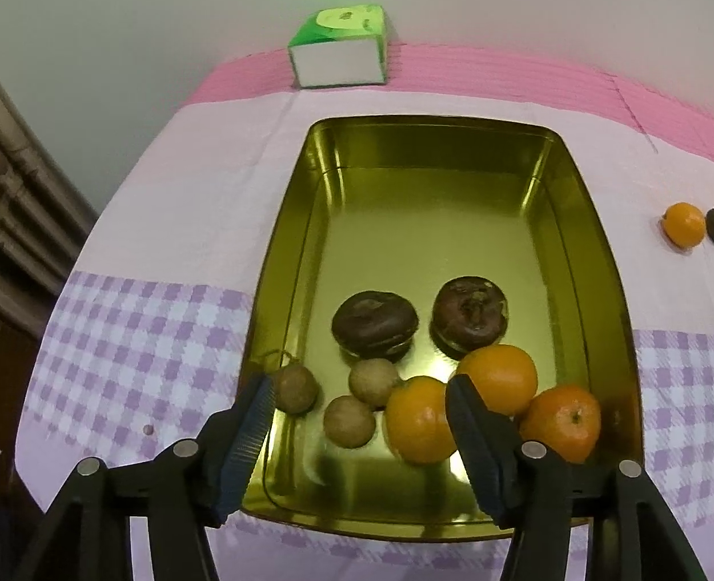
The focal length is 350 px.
Along the camera's viewing axis, the spot at pixel <576, 315> is 18.1 cm out.
Comparing how far the tray located at <300, 221> and the spot at pixel <544, 55> are from the camera, the nearer is the tray located at <300, 221>.
The spot at pixel <598, 396> sits 14.8 cm from the camera.
For the spot at pixel <645, 363> versus the spot at pixel <641, 429>, closer to the camera is the spot at pixel <641, 429>.
The distance from the spot at pixel <645, 363> to the tray located at <300, 221> is 23.4 cm.
The vector from the spot at pixel <641, 429> to the spot at pixel <544, 55> has a length of 46.2 cm.
In camera coordinates, the spot at pixel <263, 202> has a depth of 25.2 cm.
From where the picture was taken, the spot at pixel <526, 199> is about 22.8 cm away.
